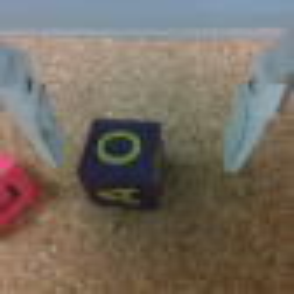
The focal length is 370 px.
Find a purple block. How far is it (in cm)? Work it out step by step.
Position in the image: (120, 166)
Edge pixels: (120, 120), (120, 204)
Size in the image = 204 - 120 = 84 px
Physical size: about 4.2 cm
Distance from the camera = focal length * physical size / size in the image = 370 * 4.2 / 84 = 18.5 cm
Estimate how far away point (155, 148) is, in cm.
17.4
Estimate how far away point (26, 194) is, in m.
0.20
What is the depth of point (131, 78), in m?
0.25
